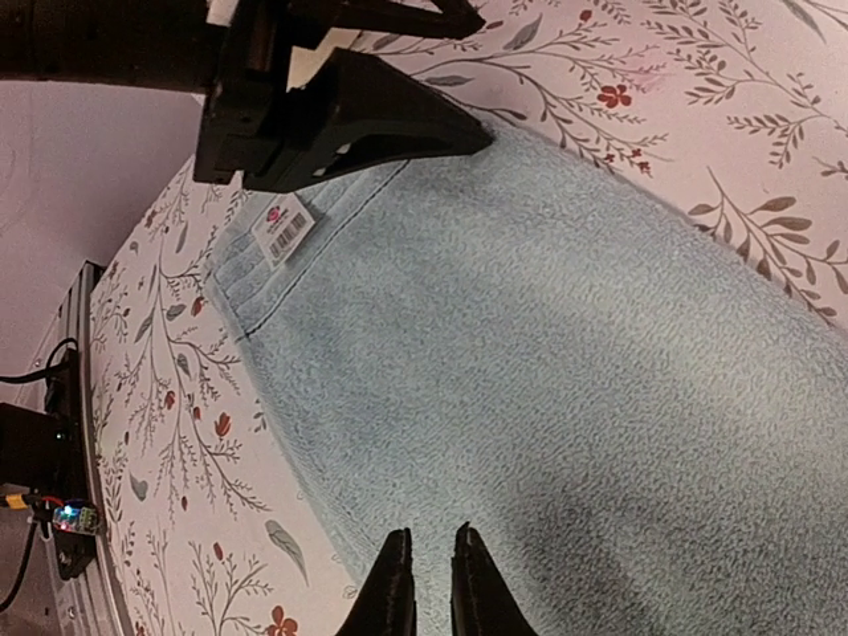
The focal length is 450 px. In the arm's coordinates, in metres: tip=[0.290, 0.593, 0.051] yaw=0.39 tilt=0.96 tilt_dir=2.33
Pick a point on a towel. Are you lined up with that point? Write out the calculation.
Towel: pixel (498, 343)
Going straight down, the gripper lands at: (488, 536)
Error right in the picture: about 0.007 m
Error up in the picture: about 0.060 m
Picture right, in the arm's axes = (cos(yaw), sin(yaw)) = (cos(0.39), sin(0.39)) = (0.925, 0.380)
Picture up, in the arm's axes = (-sin(yaw), cos(yaw)) = (-0.380, 0.925)
Move = error right * picture right + error up * picture up = 0.007 * (0.925, 0.380) + 0.060 * (-0.380, 0.925) = (-0.016, 0.058) m
Target = tip + move = (0.290, 0.593) + (-0.016, 0.058) = (0.274, 0.651) m
Distance to move = sqrt((-0.016)^2 + 0.058^2) = 0.060 m
Lined up (within 0.02 m)? 0.060 >= 0.02, so no
